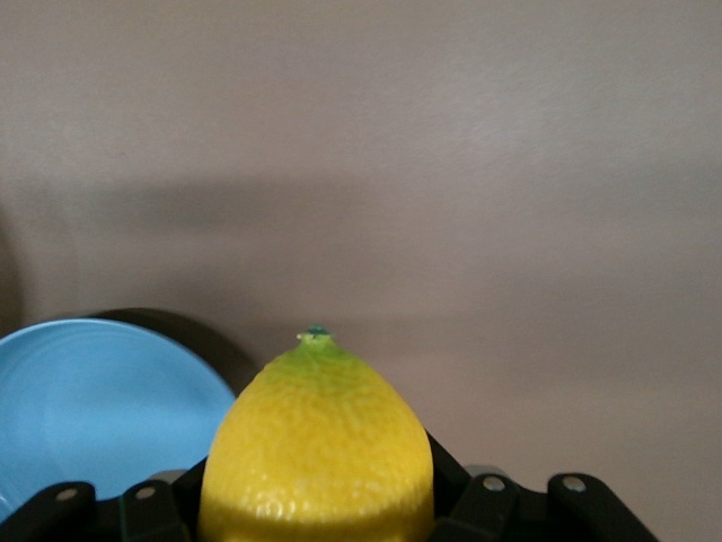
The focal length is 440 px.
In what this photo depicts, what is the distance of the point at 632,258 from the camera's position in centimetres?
28.1

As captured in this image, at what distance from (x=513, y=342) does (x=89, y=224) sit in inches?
11.16

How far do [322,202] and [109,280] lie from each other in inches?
5.72

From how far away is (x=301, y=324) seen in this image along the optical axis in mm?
288

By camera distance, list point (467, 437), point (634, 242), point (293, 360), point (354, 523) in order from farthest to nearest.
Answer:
point (467, 437)
point (634, 242)
point (293, 360)
point (354, 523)

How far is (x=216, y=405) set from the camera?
0.285 m

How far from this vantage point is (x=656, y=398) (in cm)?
30.5

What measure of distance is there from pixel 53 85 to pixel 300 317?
0.199 m

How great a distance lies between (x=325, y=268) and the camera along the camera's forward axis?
279 millimetres

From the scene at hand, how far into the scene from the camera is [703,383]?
0.303m

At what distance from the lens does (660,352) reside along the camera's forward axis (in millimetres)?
297

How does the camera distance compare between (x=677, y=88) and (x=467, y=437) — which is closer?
(x=677, y=88)

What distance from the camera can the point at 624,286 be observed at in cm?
28.5

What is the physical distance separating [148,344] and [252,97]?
165mm

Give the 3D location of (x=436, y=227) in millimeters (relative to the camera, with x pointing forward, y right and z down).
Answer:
(274, 45, -28)

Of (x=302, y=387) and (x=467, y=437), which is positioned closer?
(x=302, y=387)

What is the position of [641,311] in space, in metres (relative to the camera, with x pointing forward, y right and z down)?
(0.290, 0.186, 0.026)

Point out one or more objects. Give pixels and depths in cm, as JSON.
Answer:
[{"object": "lemon", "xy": [317, 453], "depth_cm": 9.2}]
